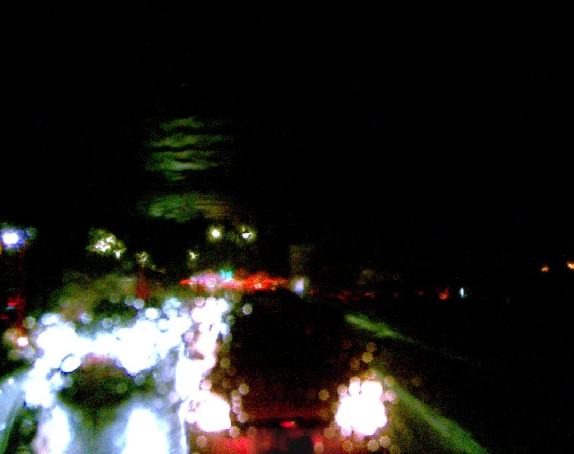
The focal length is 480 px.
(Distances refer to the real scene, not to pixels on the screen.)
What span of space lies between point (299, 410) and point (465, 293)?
195 ft

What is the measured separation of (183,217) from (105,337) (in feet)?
47.2

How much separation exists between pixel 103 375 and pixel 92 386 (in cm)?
26

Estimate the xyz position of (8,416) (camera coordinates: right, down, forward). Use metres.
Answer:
(-2.39, 1.61, 3.93)

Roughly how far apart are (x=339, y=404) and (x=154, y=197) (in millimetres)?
15476

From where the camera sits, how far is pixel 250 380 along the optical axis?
4.31 metres

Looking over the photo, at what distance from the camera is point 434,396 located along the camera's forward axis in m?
6.44

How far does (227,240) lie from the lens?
80.4 meters

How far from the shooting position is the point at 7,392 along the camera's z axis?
157 inches

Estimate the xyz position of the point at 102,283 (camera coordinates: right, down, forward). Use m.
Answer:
(-3.13, 0.96, 8.12)

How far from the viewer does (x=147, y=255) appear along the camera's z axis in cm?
7572

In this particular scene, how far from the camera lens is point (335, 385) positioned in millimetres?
3976

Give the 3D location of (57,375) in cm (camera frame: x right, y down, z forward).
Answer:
(-381, 243, 770)

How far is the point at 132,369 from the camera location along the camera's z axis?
8.00 metres

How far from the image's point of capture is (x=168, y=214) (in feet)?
69.3

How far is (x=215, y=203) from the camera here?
1867 centimetres

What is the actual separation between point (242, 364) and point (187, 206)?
574 inches

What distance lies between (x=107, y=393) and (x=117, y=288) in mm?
1790
